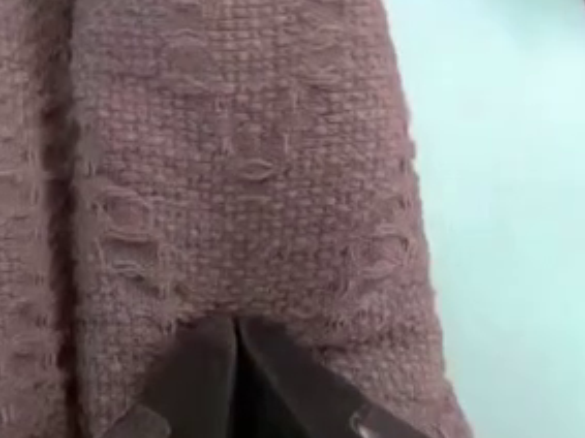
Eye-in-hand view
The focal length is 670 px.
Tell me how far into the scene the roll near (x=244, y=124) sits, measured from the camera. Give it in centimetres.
10.4cm

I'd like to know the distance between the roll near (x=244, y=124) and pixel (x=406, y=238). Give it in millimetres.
30mm

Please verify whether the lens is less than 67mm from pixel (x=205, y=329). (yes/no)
no

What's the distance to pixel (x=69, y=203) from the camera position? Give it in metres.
0.106m

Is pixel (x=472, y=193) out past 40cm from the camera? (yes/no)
no

